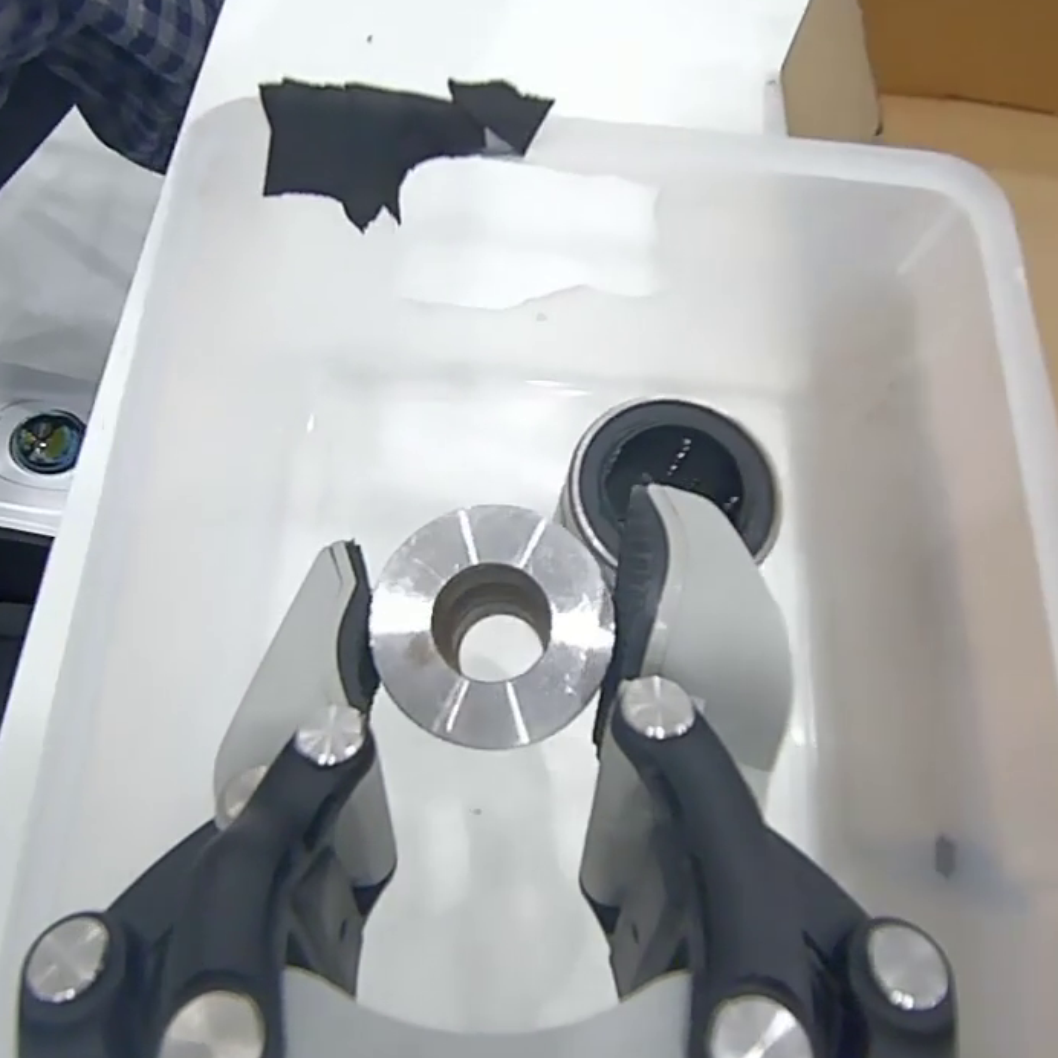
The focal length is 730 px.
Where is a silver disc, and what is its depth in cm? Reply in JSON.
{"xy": [545, 678], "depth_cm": 10.9}
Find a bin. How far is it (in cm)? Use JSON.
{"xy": [1000, 275], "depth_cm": 16.4}
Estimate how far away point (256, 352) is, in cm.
22.7
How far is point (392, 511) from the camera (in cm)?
24.0
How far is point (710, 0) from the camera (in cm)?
32.6
